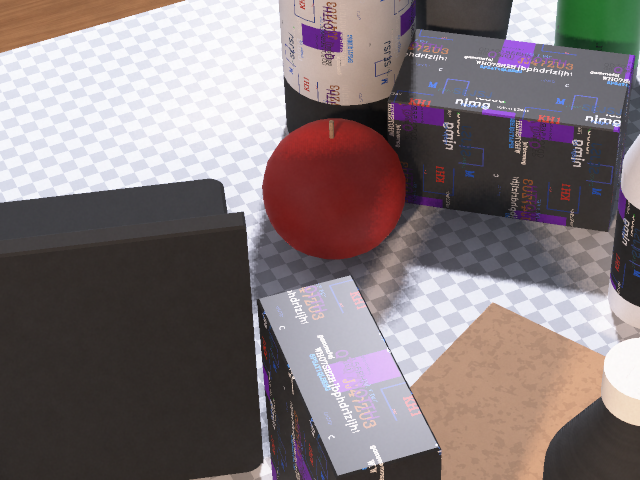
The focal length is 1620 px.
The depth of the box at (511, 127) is 84.3cm.
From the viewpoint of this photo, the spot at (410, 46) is 88.9cm away.
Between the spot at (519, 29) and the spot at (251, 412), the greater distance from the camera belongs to the spot at (519, 29).
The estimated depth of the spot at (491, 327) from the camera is 79.2cm.
